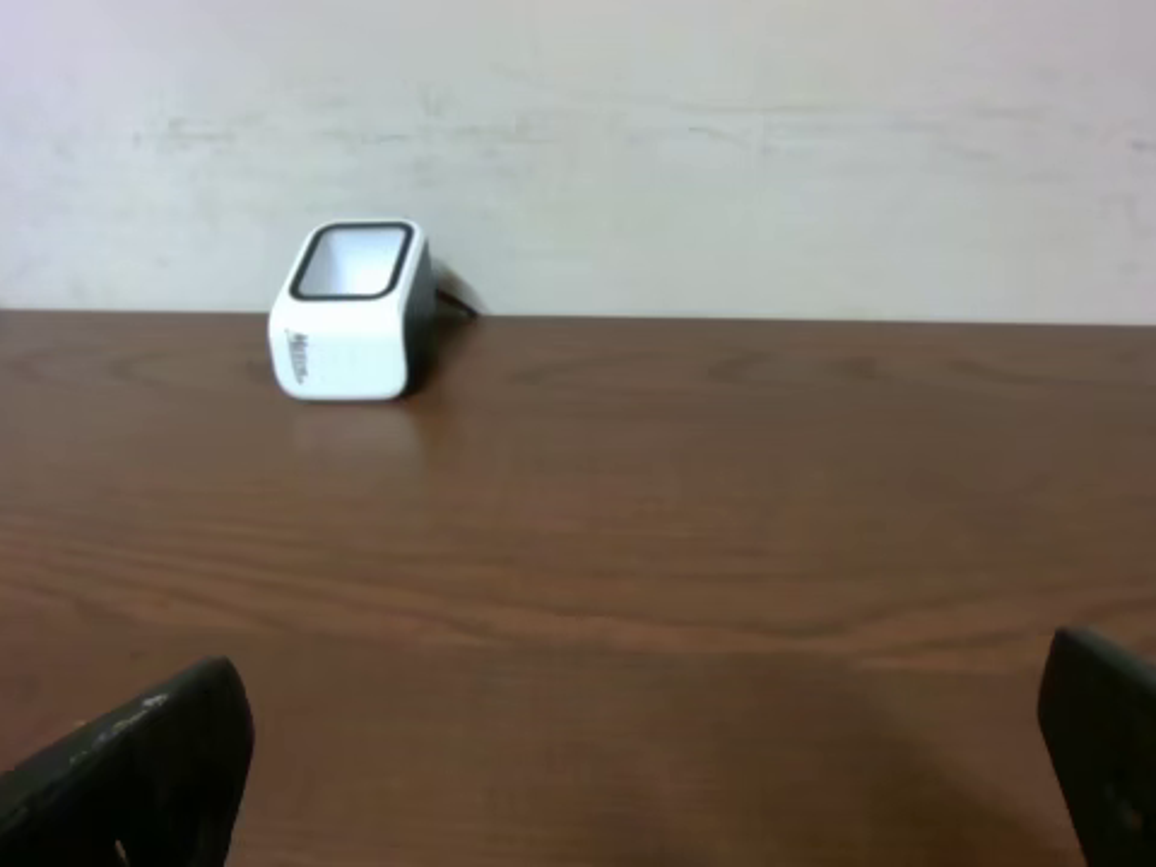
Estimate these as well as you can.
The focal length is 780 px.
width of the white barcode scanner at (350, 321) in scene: 0.103 m
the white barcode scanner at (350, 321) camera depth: 0.481 m
